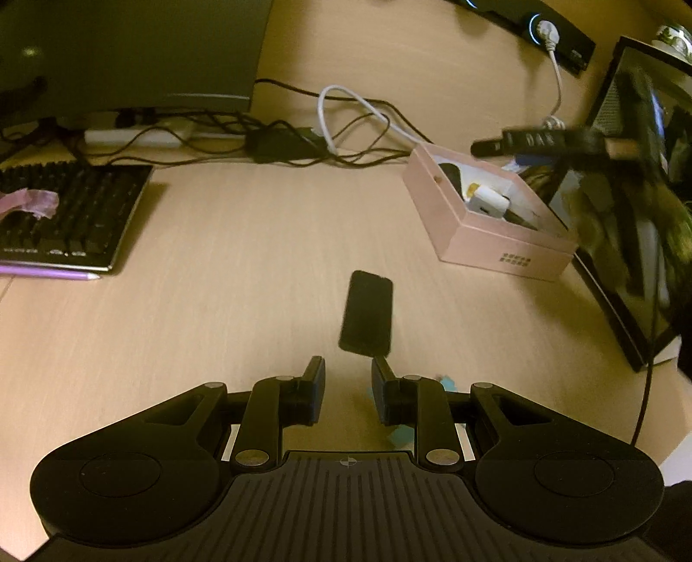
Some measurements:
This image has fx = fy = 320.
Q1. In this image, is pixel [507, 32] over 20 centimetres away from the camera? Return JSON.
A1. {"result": true}

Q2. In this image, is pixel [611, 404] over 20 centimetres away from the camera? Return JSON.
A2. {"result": true}

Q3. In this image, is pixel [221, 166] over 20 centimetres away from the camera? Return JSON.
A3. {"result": true}

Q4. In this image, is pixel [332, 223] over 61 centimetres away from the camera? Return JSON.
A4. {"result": false}

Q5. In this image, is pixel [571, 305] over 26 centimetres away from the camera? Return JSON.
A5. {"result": true}

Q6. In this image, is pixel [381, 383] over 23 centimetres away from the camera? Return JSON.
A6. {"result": false}

